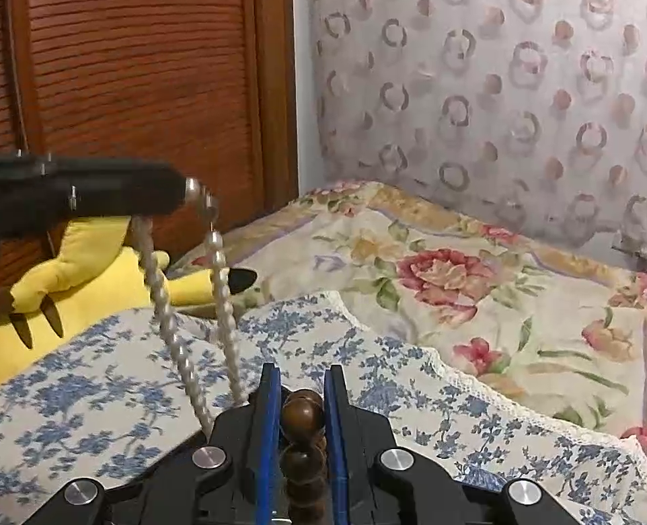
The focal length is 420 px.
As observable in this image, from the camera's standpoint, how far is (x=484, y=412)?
2.015 ft

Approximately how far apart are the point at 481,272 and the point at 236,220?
2.494 ft

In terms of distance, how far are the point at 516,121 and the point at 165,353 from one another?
1799 mm

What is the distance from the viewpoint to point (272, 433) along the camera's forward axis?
0.290 feet

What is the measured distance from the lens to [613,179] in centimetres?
149.7

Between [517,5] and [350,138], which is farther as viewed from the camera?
[350,138]

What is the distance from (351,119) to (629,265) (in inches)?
63.10

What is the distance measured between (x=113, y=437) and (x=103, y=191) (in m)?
0.262

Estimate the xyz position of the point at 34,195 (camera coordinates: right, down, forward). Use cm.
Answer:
(-7.1, -1.7, 8.4)

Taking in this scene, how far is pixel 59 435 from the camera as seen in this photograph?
0.278 meters

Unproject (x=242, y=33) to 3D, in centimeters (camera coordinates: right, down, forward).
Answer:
(-23.3, -68.8, 108.8)

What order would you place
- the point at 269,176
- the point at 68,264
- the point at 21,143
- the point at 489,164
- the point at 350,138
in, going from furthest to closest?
1. the point at 350,138
2. the point at 489,164
3. the point at 269,176
4. the point at 21,143
5. the point at 68,264

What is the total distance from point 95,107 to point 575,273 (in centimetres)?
130.1

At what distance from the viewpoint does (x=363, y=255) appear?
111.2 centimetres

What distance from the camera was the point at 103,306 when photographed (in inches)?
23.79

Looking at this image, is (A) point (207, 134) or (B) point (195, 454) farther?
(A) point (207, 134)

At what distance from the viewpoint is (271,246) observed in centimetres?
106.9

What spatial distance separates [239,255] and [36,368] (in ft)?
2.241

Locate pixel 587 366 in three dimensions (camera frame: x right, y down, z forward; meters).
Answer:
(0.552, 0.210, 0.715)

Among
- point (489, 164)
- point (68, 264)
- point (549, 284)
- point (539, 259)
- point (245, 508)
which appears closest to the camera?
point (245, 508)

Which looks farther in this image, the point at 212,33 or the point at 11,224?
the point at 212,33

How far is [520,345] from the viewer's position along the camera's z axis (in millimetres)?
796

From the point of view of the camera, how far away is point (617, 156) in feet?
4.749
